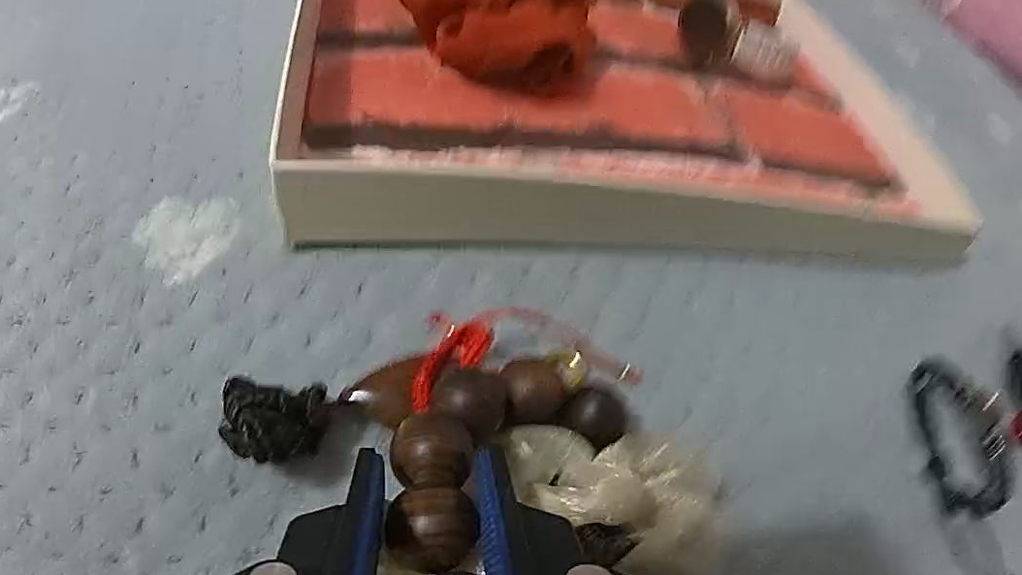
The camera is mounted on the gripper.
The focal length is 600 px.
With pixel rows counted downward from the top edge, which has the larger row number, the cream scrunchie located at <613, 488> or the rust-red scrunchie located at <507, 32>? the cream scrunchie
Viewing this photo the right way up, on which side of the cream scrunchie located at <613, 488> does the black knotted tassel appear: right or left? left
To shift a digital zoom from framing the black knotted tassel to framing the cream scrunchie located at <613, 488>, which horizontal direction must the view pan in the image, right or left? right
